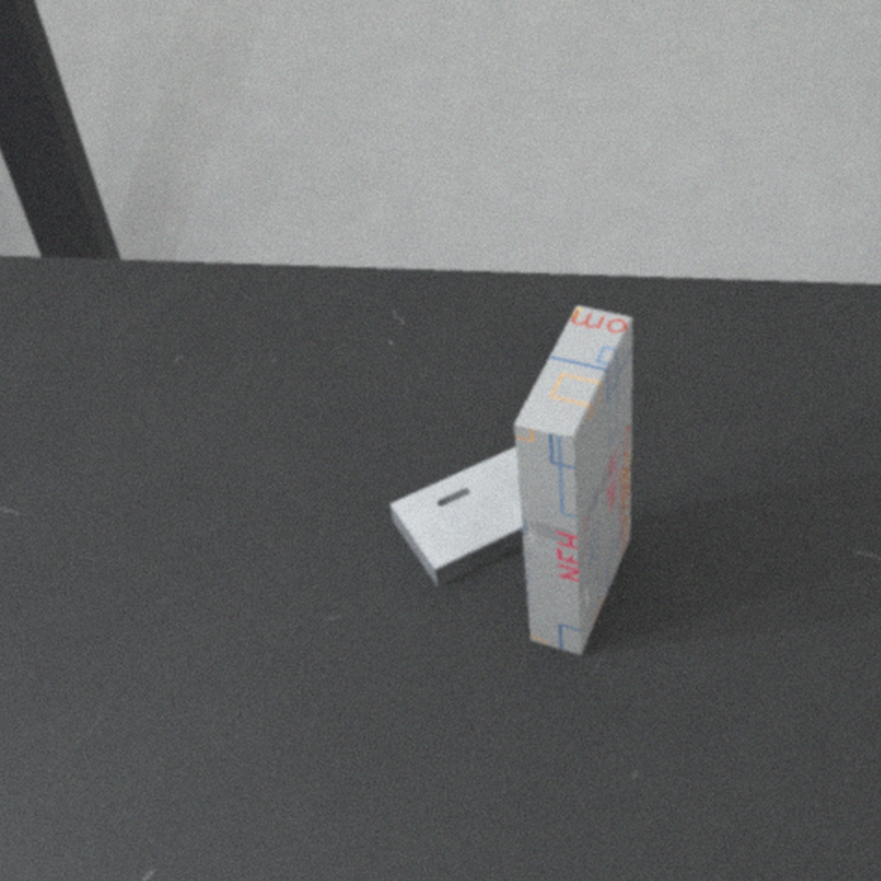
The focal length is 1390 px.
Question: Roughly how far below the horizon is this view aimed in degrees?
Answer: 46

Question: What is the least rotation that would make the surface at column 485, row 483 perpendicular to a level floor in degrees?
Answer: 90

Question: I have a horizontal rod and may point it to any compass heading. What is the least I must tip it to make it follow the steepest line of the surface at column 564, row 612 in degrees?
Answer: 90

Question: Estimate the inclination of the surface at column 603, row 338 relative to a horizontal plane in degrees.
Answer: 0

